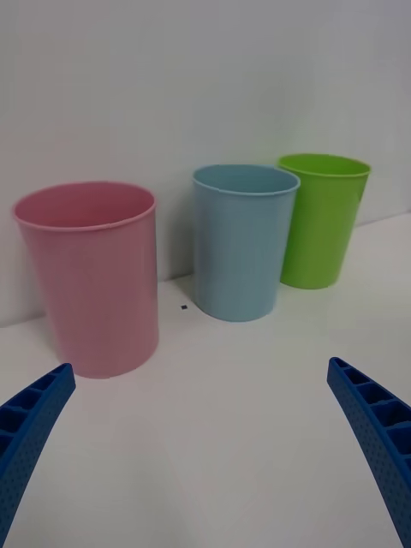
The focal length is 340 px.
the pink bin at pixel (94,263) width, estimated (m):
0.139
the light blue bin at pixel (241,227)_width (m):
0.143
length of the light blue bin at pixel (241,227) (m):
0.264
nearer to lens (the pink bin at pixel (94,263) / the lime green bin at pixel (327,202)):
pink bin
the pink bin at pixel (94,263) estimated length (m):
0.267
the light blue bin at pixel (241,227) depth (from camera) (m):
0.471
